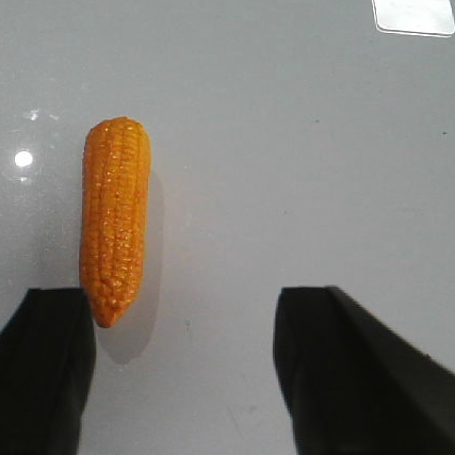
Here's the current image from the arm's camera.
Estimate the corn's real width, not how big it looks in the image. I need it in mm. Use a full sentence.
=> In reality, the corn is 39 mm wide.
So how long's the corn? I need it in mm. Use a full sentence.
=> The actual length of the corn is close to 134 mm.
